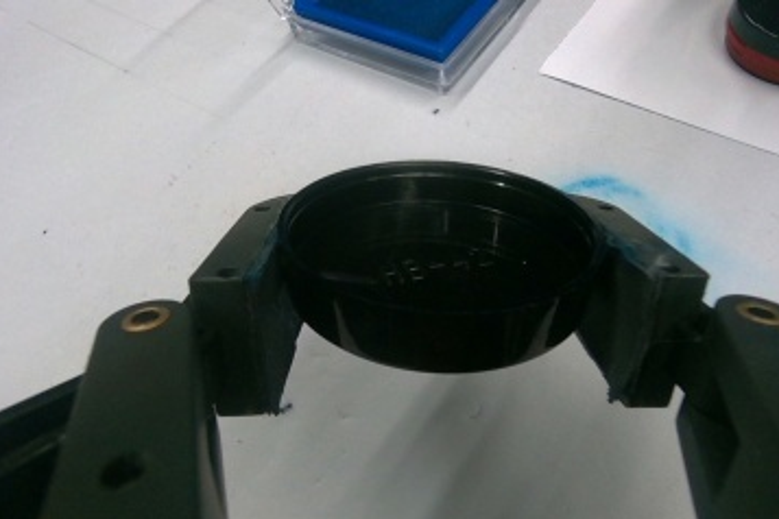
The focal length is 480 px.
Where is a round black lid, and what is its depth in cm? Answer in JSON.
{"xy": [439, 262], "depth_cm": 10.1}
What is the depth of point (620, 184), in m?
0.16
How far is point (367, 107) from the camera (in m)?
0.20
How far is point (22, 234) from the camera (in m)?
0.19
